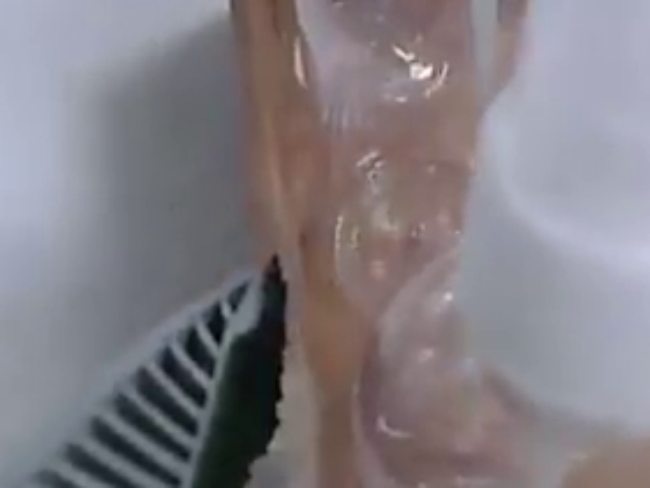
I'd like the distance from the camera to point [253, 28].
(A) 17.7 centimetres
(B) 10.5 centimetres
(A) 17.7 centimetres
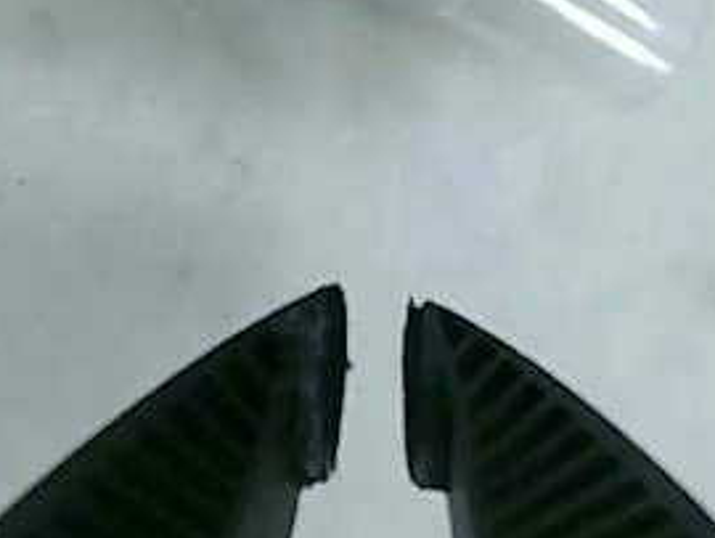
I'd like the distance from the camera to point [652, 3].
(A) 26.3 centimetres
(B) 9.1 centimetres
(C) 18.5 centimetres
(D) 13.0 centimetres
(D) 13.0 centimetres
